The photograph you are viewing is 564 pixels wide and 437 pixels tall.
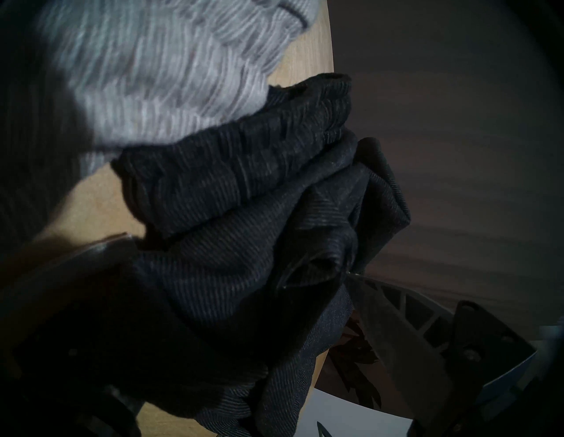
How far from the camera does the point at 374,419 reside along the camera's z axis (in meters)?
0.558

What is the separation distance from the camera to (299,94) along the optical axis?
86 millimetres

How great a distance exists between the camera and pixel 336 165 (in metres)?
0.100

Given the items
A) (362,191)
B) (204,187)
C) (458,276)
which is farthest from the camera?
(458,276)

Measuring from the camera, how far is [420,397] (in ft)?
0.164

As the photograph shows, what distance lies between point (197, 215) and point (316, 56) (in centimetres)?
20.7

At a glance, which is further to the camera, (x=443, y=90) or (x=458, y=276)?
(x=458, y=276)

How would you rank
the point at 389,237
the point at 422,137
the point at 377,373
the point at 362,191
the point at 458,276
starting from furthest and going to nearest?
the point at 377,373 → the point at 458,276 → the point at 422,137 → the point at 389,237 → the point at 362,191

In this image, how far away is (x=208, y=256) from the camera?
0.063 m

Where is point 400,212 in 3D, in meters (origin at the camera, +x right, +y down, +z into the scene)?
(0.077, -0.003, 0.128)

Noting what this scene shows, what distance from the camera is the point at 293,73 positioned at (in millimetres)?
158

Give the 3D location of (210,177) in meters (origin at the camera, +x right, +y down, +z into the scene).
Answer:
(-0.019, -0.012, 0.062)

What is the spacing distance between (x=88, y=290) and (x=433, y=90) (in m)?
0.832

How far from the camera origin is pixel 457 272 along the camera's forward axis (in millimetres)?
861

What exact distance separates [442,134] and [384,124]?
189mm

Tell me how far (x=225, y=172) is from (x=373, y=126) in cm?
78.6

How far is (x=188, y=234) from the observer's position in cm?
6.6

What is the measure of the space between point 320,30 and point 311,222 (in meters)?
0.222

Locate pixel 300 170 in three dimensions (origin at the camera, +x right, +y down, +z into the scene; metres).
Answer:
(0.010, -0.019, 0.087)

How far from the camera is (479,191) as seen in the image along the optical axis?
2.094ft

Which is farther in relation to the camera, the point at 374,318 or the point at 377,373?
the point at 377,373

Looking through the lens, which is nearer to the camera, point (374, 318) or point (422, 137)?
point (374, 318)

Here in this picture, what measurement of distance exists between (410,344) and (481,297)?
1307 millimetres
